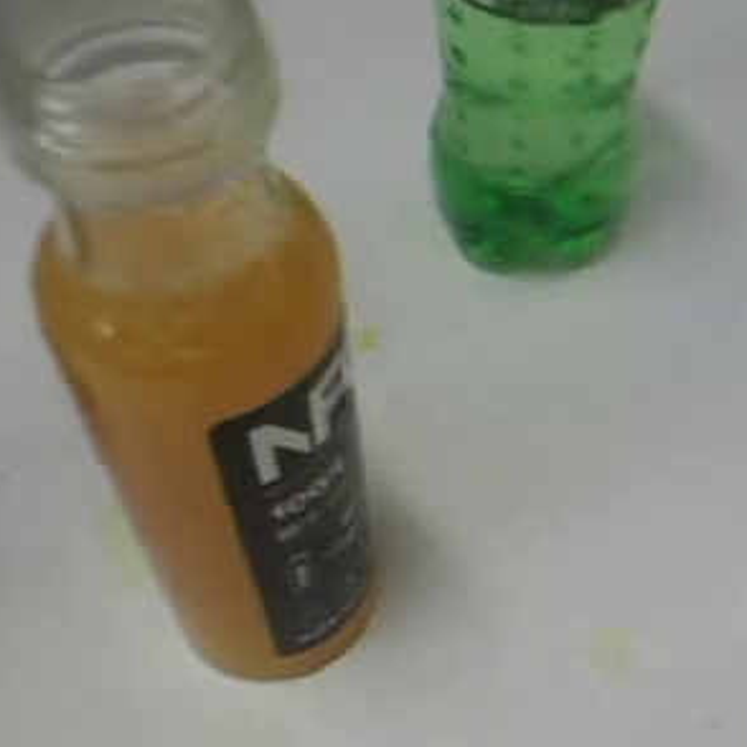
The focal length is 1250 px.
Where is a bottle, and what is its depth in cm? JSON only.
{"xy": [542, 52], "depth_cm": 31.0}
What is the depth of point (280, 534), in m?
0.248
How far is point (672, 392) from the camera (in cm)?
35.9
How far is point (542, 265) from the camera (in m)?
0.376
